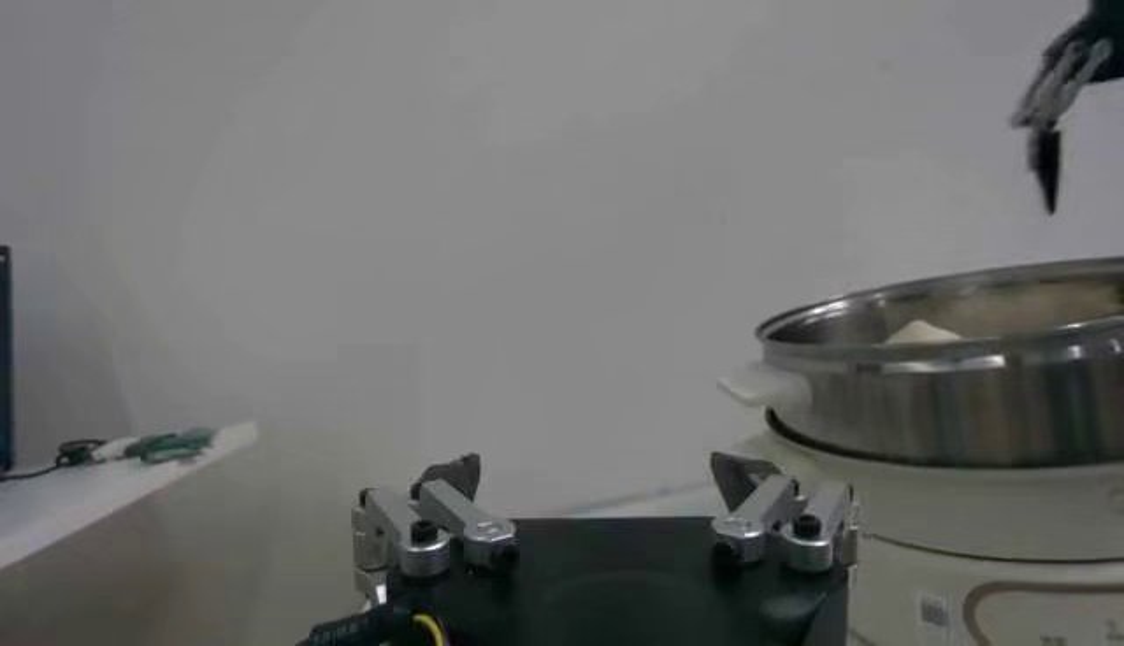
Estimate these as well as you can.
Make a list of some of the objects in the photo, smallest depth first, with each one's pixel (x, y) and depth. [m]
- metal steamer pot: [1015, 366], 0.296 m
- white electric cooker: [949, 557], 0.336 m

